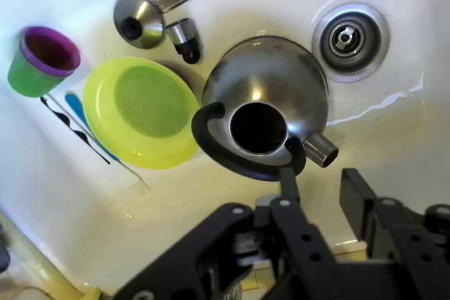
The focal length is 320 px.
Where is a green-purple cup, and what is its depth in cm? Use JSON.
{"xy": [38, 64], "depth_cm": 45.3}
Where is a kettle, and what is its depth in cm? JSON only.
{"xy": [269, 69], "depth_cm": 39.7}
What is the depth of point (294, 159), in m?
0.357
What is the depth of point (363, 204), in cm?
13.4
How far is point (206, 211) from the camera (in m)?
0.650
